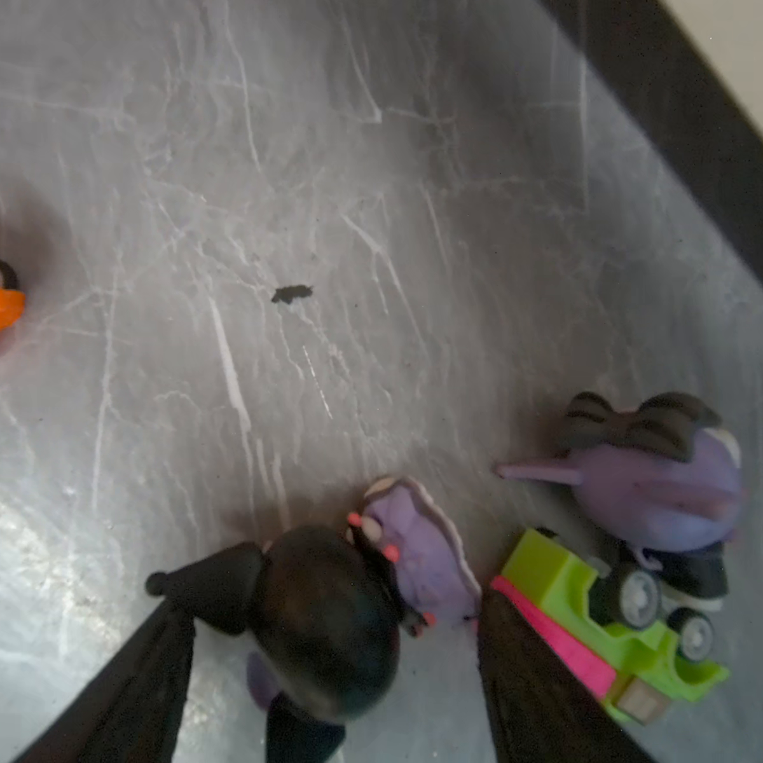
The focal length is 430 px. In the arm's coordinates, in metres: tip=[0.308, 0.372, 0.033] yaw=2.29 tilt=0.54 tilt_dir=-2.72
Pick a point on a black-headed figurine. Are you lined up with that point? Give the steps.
Black-headed figurine: at (325, 634)
Where the gripper would land: (327, 613)
Offset right in the image ≈ -0.001 m
Offset up in the image ≈ 0.000 m
Image right, in the arm's axes = (cos(yaw), sin(yaw)) = (cos(2.29), sin(2.29)) = (-0.659, 0.752)
Image up, in the arm's axes = (-sin(yaw), cos(yaw)) = (-0.752, -0.659)
Move = offset right · image right + offset up · image up = -0.001 · (-0.659, 0.752) + 0.000 · (-0.752, -0.659) = (0.001, -0.001) m
New position = tip + move = (0.308, 0.372) + (0.001, -0.001) = (0.309, 0.371) m
Distance to move = √(0.001² + (-0.001)²) = 0.001 m
Lined up (within 0.02 m)? 0.001 < 0.02, so yes
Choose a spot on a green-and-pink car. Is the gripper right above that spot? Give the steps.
Green-and-pink car: at (601, 614)
Where the gripper would land: (327, 613)
Offset right in the image ≈ 0.062 m
Offset up in the image ≈ -0.002 m
Image right, in the arm's axes = (cos(yaw), sin(yaw)) = (cos(2.29), sin(2.29)) = (-0.659, 0.752)
Image up, in the arm's axes = (-sin(yaw), cos(yaw)) = (-0.752, -0.659)
Move = offset right · image right + offset up · image up = 0.062 · (-0.659, 0.752) + (-0.002) · (-0.752, -0.659) = (-0.039, 0.048) m
New position = tip + move = (0.308, 0.372) + (-0.039, 0.048) = (0.269, 0.420) m
Distance to move = √((-0.039)² + 0.048²) = 0.062 m
Lined up (within 0.02 m)? 0.062 ≥ 0.02, so no
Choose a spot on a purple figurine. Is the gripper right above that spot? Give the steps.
Purple figurine: at (662, 488)
Where the gripper would land: (327, 613)
Offset right in the image ≈ 0.073 m
Offset up in the image ≈ 0.026 m
Image right, in the arm's axes = (cos(yaw), sin(yaw)) = (cos(2.29), sin(2.29)) = (-0.659, 0.752)
Image up, in the arm's axes = (-sin(yaw), cos(yaw)) = (-0.752, -0.659)
Move = offset right · image right + offset up · image up = 0.073 · (-0.659, 0.752) + 0.026 · (-0.752, -0.659) = (-0.068, 0.038) m
New position = tip + move = (0.308, 0.372) + (-0.068, 0.038) = (0.240, 0.410) m
Distance to move = √((-0.068)² + 0.038²) = 0.078 m
Lined up (within 0.02 m)? 0.078 ≥ 0.02, so no
